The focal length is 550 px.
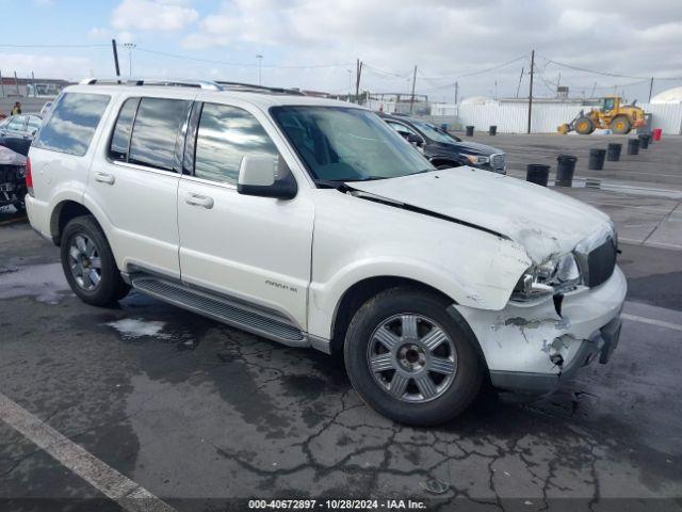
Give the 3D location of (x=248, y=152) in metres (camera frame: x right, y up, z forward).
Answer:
(-0.62, 0.70, 3.70)

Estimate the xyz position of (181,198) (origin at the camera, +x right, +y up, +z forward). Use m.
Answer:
(-1.13, 0.41, 3.89)

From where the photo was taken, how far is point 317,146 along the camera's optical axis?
12.0 ft

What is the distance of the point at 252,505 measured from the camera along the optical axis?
2535 millimetres

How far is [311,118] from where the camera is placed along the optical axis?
154 inches

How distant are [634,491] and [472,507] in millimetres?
839

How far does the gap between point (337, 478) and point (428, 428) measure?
0.70m

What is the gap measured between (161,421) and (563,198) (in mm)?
2992

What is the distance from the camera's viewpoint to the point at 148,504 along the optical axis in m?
2.52

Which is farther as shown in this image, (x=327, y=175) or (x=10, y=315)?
(x=10, y=315)

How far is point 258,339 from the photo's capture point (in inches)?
173

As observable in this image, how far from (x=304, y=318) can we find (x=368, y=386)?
1.90 feet

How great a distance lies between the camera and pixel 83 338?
436cm

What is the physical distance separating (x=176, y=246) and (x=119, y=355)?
3.01 feet

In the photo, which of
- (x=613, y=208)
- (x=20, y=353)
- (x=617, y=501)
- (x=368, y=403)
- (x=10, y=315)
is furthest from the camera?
(x=613, y=208)

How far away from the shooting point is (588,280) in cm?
306

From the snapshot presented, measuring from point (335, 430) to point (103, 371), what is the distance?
1758 mm

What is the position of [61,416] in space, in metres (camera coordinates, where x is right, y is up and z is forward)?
(-1.65, -0.94, 3.22)

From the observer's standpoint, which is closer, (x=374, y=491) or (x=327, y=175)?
(x=374, y=491)

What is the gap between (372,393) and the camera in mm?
3244

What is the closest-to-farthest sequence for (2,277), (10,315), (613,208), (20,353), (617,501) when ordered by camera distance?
(617,501)
(20,353)
(10,315)
(2,277)
(613,208)

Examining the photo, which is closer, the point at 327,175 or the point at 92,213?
the point at 327,175

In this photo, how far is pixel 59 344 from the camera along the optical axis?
4250mm
